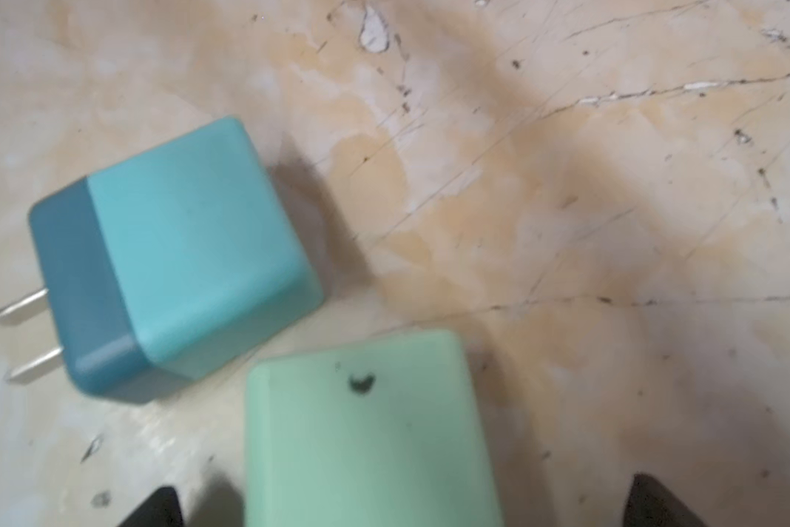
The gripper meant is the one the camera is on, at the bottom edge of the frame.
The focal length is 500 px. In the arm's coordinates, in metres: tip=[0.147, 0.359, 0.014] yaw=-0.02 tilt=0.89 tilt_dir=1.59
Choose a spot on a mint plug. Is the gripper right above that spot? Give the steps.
Mint plug: pixel (370, 474)
Going straight down, the gripper lands at: (396, 519)
Offset right in the picture ≈ -0.003 m
Offset up in the picture ≈ 0.007 m
Picture right, in the arm's axes = (cos(yaw), sin(yaw)) = (cos(-0.02), sin(-0.02)) = (1.000, -0.020)
Picture up, in the arm's axes = (-sin(yaw), cos(yaw)) = (0.020, 1.000)
Move = offset right × picture right + offset up × picture up = -0.003 × (1.000, -0.020) + 0.007 × (0.020, 1.000) = (-0.003, 0.007) m
Goal = tip + move = (0.147, 0.359) + (-0.003, 0.007) = (0.144, 0.366) m
Length of the move = √((-0.003)² + 0.007²) = 0.008 m
Lined up (within 0.02 m)? 0.008 < 0.02, so yes
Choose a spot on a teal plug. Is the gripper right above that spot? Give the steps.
Teal plug: pixel (178, 260)
Going straight down, the gripper lands at: (396, 519)
Offset right in the picture ≈ -0.040 m
Offset up in the picture ≈ 0.040 m
Picture right, in the arm's axes = (cos(yaw), sin(yaw)) = (cos(-0.02), sin(-0.02)) = (1.000, -0.020)
Picture up, in the arm's axes = (-sin(yaw), cos(yaw)) = (0.020, 1.000)
Move = offset right × picture right + offset up × picture up = -0.040 × (1.000, -0.020) + 0.040 × (0.020, 1.000) = (-0.039, 0.041) m
Goal = tip + move = (0.147, 0.359) + (-0.039, 0.041) = (0.108, 0.400) m
Length of the move = √((-0.039)² + 0.041²) = 0.057 m
Lined up (within 0.02 m)? 0.057 ≥ 0.02, so no
